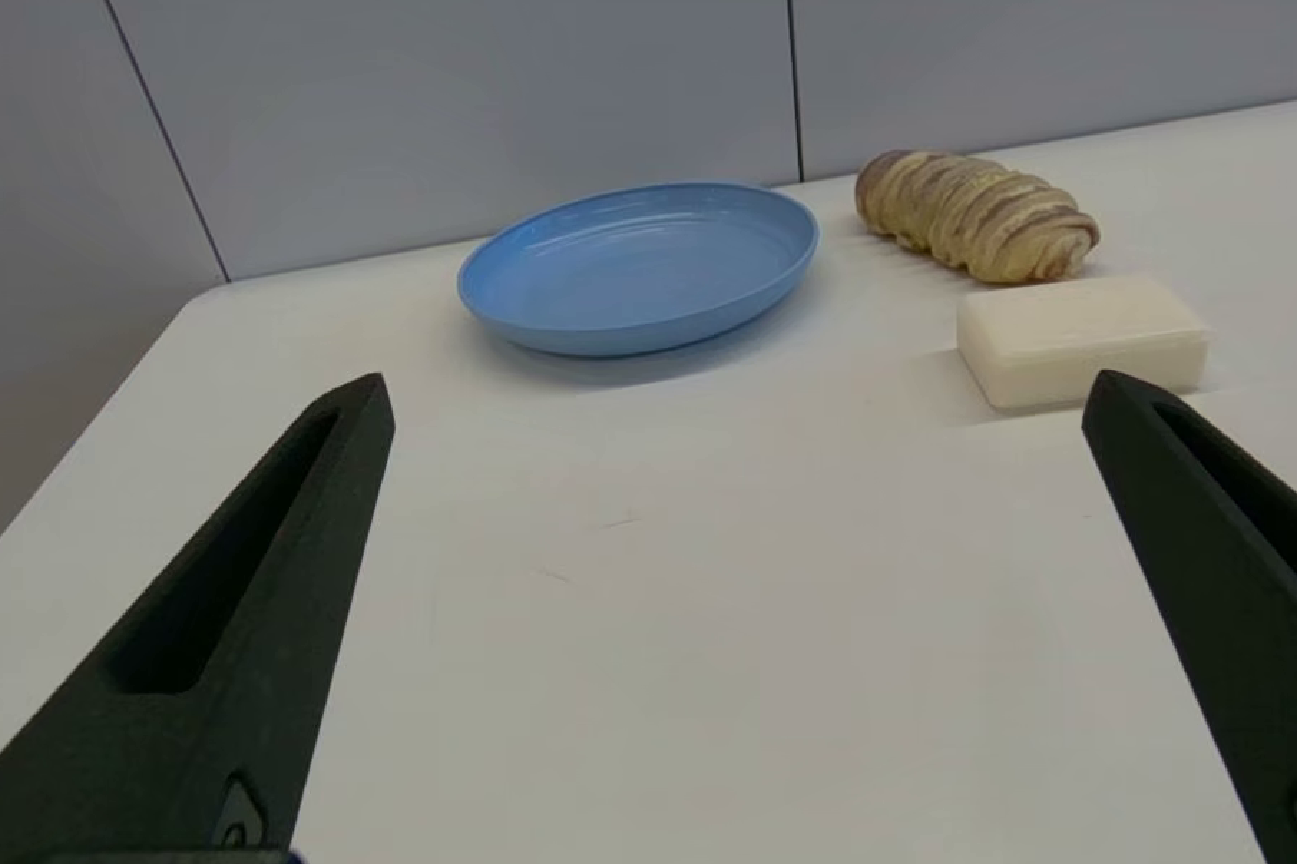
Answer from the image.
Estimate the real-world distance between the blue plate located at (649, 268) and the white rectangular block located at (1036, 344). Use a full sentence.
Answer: The blue plate located at (649, 268) and the white rectangular block located at (1036, 344) are 24.9 cm apart.
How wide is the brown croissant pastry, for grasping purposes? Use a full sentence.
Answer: To grasp the brown croissant pastry, the gripper must open about 5.6 cm.
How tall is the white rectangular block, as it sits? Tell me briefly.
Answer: The white rectangular block stands 2.8 cm high.
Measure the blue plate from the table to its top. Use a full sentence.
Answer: In this pose, the height of the blue plate is 2.8 cm.
